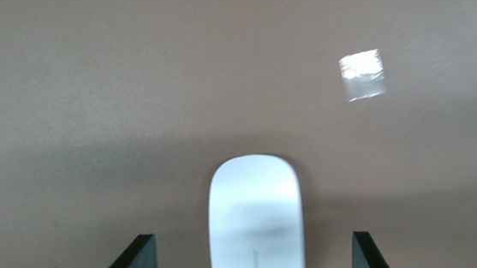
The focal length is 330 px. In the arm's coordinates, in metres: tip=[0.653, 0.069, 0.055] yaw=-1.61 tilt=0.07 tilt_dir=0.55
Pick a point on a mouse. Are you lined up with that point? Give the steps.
Mouse: at (255, 205)
Where the gripper would land: (264, 207)
Error right in the picture ≈ -0.005 m
Error up in the picture ≈ 0.001 m
Picture right, in the arm's axes = (cos(yaw), sin(yaw)) = (cos(-1.61), sin(-1.61)) = (-0.039, -0.999)
Picture up, in the arm's axes = (-sin(yaw), cos(yaw)) = (0.999, -0.039)
Move = error right * picture right + error up * picture up = -0.005 * (-0.039, -0.999) + 0.001 * (0.999, -0.039) = (0.001, 0.005) m
New position = tip + move = (0.653, 0.069) + (0.001, 0.005) = (0.654, 0.074) m
Length of the move = sqrt(0.001^2 + 0.005^2) = 0.005 m
Lined up (within 0.02 m)? 0.005 < 0.02, so yes
